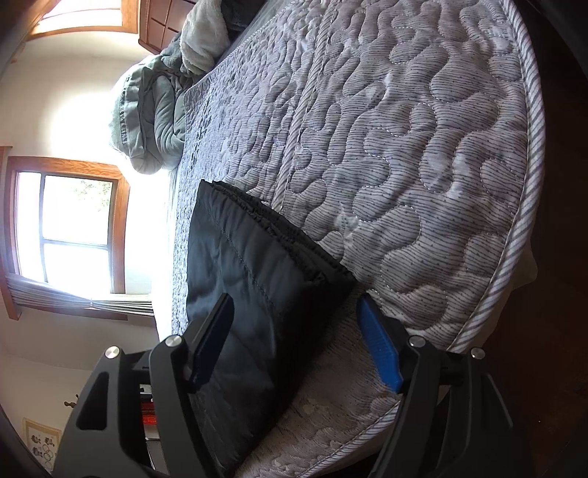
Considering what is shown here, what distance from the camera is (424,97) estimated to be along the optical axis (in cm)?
8.3

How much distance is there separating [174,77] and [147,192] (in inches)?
56.80

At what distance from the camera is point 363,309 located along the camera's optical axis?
101mm

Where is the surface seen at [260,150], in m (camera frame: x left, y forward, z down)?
(0.033, 0.204, -0.087)

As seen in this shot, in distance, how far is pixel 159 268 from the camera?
4.254 ft

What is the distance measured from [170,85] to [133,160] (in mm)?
359

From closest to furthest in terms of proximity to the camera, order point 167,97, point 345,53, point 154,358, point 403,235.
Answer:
point 154,358, point 403,235, point 345,53, point 167,97

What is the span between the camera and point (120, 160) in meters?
1.529

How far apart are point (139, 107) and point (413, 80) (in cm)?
102.1

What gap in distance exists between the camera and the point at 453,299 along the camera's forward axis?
0.255 ft

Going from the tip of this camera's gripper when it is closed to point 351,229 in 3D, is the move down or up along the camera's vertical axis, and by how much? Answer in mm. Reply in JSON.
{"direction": "up", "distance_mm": 42}

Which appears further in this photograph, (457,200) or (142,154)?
(142,154)

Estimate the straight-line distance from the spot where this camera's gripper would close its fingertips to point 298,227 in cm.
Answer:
5.5

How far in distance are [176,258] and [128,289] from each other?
192.2cm

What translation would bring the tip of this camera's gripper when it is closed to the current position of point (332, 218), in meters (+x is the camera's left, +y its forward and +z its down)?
(-0.021, 0.003, -0.049)

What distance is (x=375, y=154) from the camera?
0.107 meters

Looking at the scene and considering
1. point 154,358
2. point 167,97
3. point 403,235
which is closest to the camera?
point 154,358

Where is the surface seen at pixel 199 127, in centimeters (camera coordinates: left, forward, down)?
(25.5, 51.1, -30.3)

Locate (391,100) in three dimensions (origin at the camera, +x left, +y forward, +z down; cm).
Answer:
(-5.3, 9.8, -7.7)

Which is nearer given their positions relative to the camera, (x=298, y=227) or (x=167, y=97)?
(x=298, y=227)

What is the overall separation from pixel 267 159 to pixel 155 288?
169.9cm

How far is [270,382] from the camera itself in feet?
0.432

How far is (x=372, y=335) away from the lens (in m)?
0.089

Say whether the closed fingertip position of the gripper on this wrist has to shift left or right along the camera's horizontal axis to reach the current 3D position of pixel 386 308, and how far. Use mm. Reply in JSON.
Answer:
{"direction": "right", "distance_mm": 44}

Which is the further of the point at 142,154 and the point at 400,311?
the point at 142,154

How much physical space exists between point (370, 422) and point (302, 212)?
15.1cm

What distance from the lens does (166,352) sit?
0.065 m
